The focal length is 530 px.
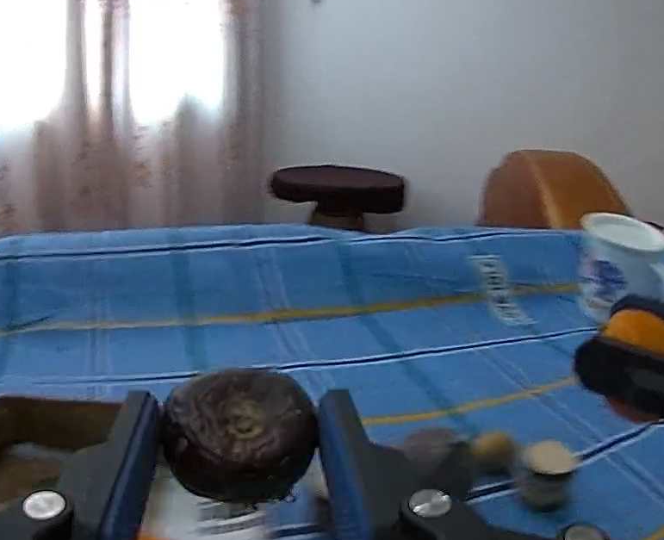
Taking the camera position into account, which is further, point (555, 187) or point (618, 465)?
point (555, 187)

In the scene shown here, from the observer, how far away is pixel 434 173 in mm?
2581

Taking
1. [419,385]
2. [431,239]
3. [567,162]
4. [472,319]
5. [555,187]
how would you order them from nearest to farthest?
[419,385] → [472,319] → [431,239] → [555,187] → [567,162]

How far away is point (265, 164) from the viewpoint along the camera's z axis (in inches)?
105.29

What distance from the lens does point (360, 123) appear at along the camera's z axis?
2.581 m

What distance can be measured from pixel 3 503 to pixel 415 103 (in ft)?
8.358

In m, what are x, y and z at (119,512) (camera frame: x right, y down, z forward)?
(-0.034, 0.040, 0.075)

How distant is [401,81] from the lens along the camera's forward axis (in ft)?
8.155

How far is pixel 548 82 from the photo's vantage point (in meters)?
2.339

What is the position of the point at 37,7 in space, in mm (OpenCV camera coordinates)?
(-730, -692, 1080)

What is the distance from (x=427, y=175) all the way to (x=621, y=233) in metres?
2.140

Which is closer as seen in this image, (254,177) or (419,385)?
(419,385)

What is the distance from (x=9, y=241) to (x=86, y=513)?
0.459 m

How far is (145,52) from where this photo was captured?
5.317ft

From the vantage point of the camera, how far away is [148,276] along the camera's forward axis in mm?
449

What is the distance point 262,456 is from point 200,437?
1.4 cm

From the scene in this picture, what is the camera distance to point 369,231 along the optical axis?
2.600 metres

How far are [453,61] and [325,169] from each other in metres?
0.845

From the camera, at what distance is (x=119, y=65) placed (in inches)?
57.06

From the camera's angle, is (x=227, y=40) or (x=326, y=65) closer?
(x=227, y=40)

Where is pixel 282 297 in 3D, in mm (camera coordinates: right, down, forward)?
(-45, 25, 470)

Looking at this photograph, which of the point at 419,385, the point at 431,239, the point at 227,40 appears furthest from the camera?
the point at 227,40

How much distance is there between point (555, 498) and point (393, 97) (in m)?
2.472
